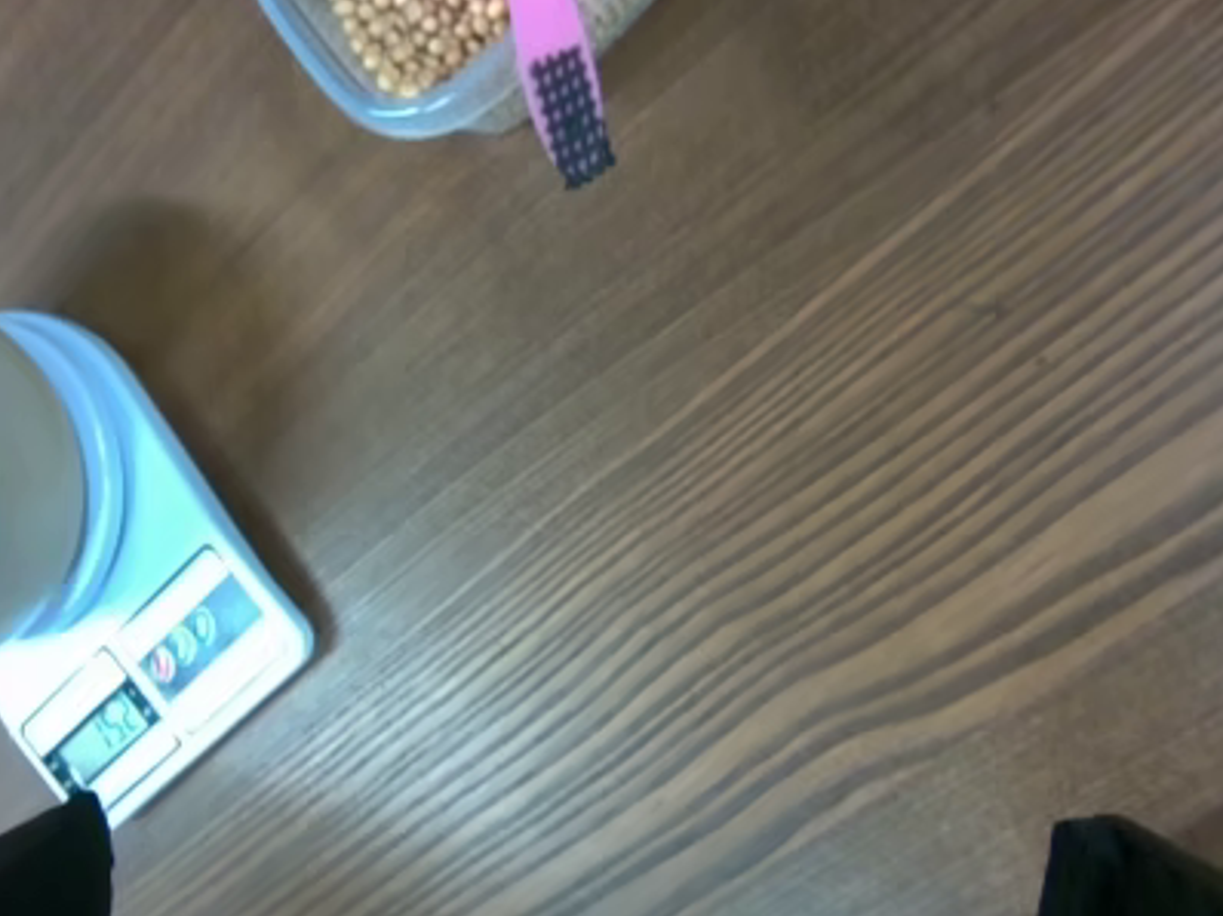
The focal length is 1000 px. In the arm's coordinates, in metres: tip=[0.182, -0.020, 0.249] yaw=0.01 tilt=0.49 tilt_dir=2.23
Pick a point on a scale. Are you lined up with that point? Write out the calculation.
Scale: pixel (167, 637)
Spot straight below the gripper: (830, 570)
Offset right in the image ≈ -0.267 m
Offset up in the image ≈ -0.039 m
Image right, in the arm's axes = (cos(yaw), sin(yaw)) = (cos(0.01), sin(0.01)) = (1.000, 0.010)
Image up, in the arm's axes = (-sin(yaw), cos(yaw)) = (-0.010, 1.000)
Move = offset right × image right + offset up × image up = -0.267 × (1.000, 0.010) + (-0.039) × (-0.010, 1.000) = (-0.267, -0.042) m
Goal = tip + move = (0.182, -0.020) + (-0.267, -0.042) = (-0.085, -0.062) m
Distance to move = √((-0.267)² + (-0.042)²) = 0.270 m
Lined up (within 0.02 m)? 0.270 ≥ 0.02, so no
